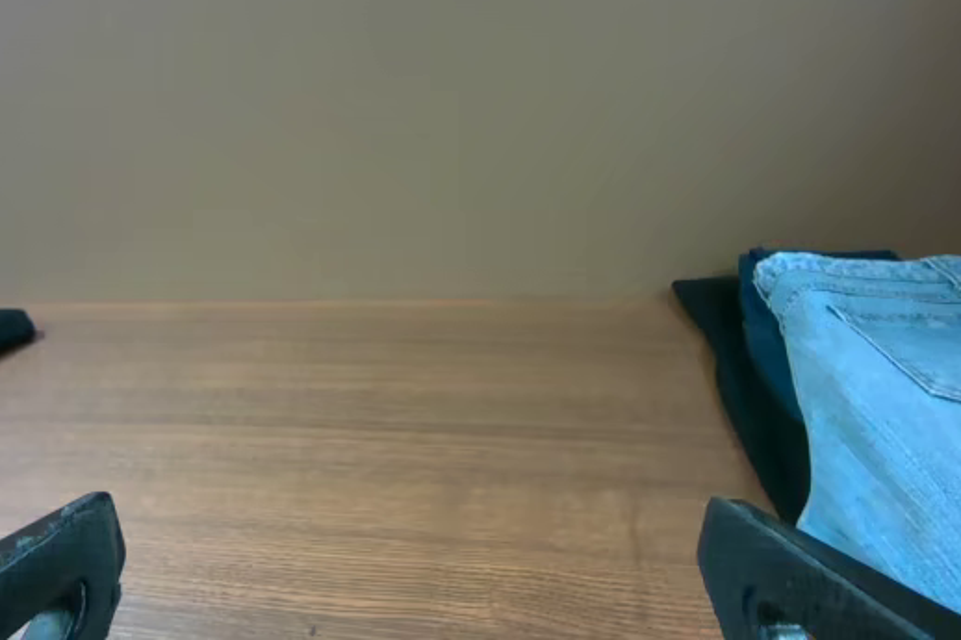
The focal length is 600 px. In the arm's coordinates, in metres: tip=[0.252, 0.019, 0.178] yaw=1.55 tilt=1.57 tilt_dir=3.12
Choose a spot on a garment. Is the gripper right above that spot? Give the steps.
Garment: pixel (902, 331)
Going straight down, the gripper lands: below the image
Offset right in the image: about 0.298 m
Offset up in the image: about 0.271 m
Image right, in the arm's axes = (cos(yaw), sin(yaw)) = (cos(1.55), sin(1.55)) = (0.021, 1.000)
Image up, in the arm's axes = (-sin(yaw), cos(yaw)) = (-1.000, 0.021)
Move = offset right * image right + offset up * image up = 0.298 * (0.021, 1.000) + 0.271 * (-1.000, 0.021) = (-0.265, 0.304) m
Target = tip + move = (0.252, 0.019) + (-0.265, 0.304) = (-0.013, 0.323) m
Length of the move = sqrt((-0.265)^2 + 0.304^2) = 0.403 m
Lined up (within 0.02 m)? 0.403 >= 0.02, so no
